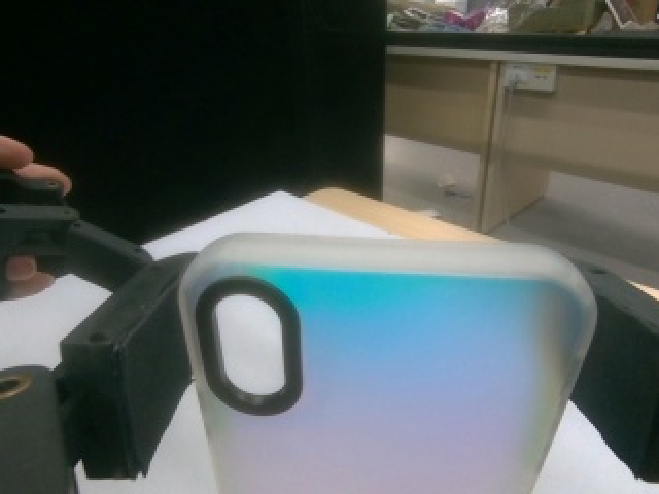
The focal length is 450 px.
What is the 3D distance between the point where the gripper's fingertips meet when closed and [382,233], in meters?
0.401

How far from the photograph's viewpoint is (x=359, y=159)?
5.029ft

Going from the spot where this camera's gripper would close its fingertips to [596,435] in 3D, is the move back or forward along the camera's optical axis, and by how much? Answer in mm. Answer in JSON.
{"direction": "forward", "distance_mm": 152}

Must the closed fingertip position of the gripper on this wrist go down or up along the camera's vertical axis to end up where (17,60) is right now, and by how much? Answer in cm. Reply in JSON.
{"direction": "up", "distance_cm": 38.7}

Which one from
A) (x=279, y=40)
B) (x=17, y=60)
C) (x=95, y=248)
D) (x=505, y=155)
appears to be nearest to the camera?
(x=95, y=248)

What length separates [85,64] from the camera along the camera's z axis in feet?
3.328

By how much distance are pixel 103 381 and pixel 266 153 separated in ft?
4.932

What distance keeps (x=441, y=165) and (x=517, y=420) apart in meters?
2.620

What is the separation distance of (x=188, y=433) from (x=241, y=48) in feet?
4.234

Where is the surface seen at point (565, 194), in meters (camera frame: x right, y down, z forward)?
(1.141, -0.255, 2.160)

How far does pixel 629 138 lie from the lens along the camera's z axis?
1.365 m

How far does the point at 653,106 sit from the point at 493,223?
2.304ft

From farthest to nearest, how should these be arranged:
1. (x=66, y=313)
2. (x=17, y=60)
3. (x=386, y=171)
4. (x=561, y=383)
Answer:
1. (x=386, y=171)
2. (x=17, y=60)
3. (x=66, y=313)
4. (x=561, y=383)

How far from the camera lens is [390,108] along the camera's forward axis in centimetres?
193.2

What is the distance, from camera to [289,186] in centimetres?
164.9

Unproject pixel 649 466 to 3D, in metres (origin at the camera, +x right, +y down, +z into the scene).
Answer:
(0.054, 0.037, 0.075)

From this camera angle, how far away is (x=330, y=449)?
85mm

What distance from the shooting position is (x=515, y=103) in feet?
5.091

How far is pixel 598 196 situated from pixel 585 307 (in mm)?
2399

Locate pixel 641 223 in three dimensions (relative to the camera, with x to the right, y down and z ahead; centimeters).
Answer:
(131.0, -10.0, 186.8)

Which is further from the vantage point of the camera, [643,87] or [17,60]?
[643,87]

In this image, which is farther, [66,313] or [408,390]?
[66,313]

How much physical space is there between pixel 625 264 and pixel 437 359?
1.850 m

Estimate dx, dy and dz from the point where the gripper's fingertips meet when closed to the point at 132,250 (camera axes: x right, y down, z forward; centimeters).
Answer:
(-9.9, -0.5, 9.2)

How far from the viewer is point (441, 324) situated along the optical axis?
0.238 ft

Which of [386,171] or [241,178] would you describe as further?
[386,171]

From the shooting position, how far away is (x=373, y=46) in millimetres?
1330
